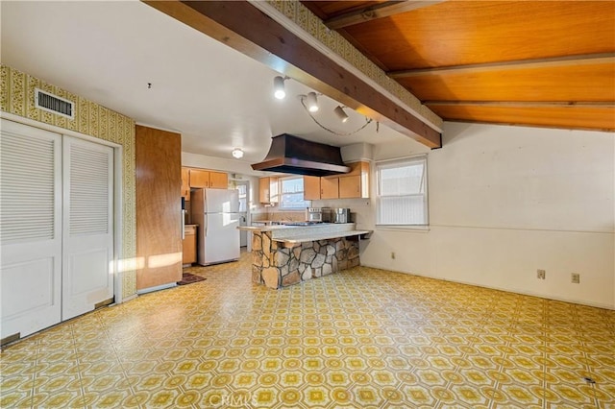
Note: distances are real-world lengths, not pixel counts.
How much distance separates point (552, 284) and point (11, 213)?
6.18m

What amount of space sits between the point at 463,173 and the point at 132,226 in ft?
16.4

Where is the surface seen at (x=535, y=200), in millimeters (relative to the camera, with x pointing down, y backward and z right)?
(-59, -3664, 3124)

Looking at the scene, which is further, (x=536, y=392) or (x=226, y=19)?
(x=536, y=392)

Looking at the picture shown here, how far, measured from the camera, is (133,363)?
7.14 feet

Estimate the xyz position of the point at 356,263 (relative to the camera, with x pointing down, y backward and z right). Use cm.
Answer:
(124, -561, 104)

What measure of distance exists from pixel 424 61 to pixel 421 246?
3325 millimetres

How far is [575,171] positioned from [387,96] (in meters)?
2.75

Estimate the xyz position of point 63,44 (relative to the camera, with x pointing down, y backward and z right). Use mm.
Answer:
(-1204, -2014, -1832)

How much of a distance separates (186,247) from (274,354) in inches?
162

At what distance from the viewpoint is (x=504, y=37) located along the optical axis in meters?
1.77

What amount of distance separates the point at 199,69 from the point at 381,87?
1668 millimetres

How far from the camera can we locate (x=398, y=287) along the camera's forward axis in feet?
13.5

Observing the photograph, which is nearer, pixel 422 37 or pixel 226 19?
pixel 226 19

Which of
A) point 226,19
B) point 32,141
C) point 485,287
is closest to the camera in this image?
point 226,19

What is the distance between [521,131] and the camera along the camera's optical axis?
12.3 ft

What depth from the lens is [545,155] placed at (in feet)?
11.8

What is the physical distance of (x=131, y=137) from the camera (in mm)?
3684

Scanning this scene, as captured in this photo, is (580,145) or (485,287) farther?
(485,287)

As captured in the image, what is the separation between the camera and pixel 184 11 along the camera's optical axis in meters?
1.24

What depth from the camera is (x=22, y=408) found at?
1700 millimetres

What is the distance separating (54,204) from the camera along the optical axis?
2863 mm

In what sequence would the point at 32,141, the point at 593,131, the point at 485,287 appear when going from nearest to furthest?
the point at 32,141
the point at 593,131
the point at 485,287
